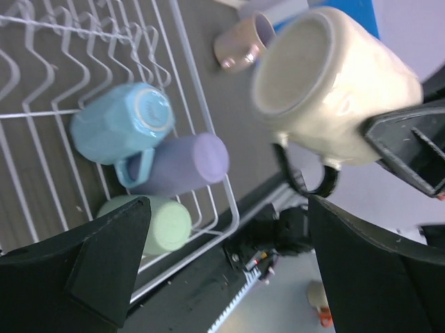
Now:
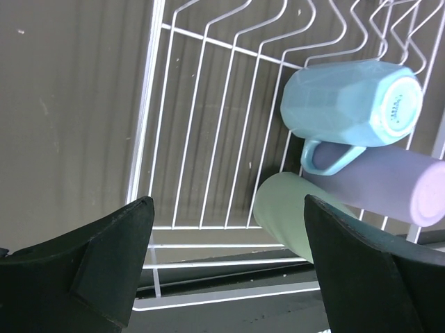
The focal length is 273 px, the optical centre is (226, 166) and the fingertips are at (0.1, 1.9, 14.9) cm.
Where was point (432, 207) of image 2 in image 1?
[214, 165]
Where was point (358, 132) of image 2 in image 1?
[134, 139]
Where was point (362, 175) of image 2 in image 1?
[165, 169]
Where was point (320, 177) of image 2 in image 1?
[141, 186]
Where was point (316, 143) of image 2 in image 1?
[124, 163]
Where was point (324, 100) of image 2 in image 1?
[98, 127]
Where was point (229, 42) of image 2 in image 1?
out of view
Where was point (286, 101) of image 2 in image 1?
[79, 140]
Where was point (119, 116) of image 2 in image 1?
out of view
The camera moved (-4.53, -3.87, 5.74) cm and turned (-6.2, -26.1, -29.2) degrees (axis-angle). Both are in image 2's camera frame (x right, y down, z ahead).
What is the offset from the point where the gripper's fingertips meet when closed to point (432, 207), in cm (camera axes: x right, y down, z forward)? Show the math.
In image 1: (214, 165)
Lens distortion: small
Corrected for the turn = (214, 165) rotated by (6.2, 26.1, 29.2) degrees = (350, 162)
Disparity in x = 350 - 432 = -82 px
Pixels from centre = 350 - 226 = 124 px
Depth = (focal length * move right - pixels from centre * move ahead) / disparity = (273 * (-4.53) - 124 * 5.74) / (-82) = (-1236.69 - 711.76) / (-82) = -1948.45 / (-82) = 23.8 cm
Right of the camera: about 18.3 cm
Down from the camera: about 3.6 cm
From the fingertips = (right, down, depth) - fingertips = (18.3, 3.6, 23.8) - (0.1, 1.9, 14.9) = (18.2, 1.7, 8.9) cm
Between the fingers? no
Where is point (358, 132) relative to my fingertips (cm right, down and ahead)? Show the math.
In image 1: (134, 139)
Lens distortion: small
Corrected for the turn = (134, 139) rotated by (6.2, 26.1, 29.2) degrees = (288, 101)
Disparity in x = 288 - 358 = -70 px
Pixels from centre = 288 - 226 = 62 px
Depth = (focal length * move right - pixels from centre * move ahead) / disparity = (273 * (-4.53) - 62 * 5.74) / (-70) = (-1236.69 - 355.88) / (-70) = -1592.57 / (-70) = 22.8 cm
Right of the camera: about 11.2 cm
Down from the camera: about -3.0 cm
From the fingertips = (right, down, depth) - fingertips = (11.2, -3.0, 22.8) - (0.1, 1.9, 14.9) = (11.1, -4.9, 7.9) cm
Between the fingers? no
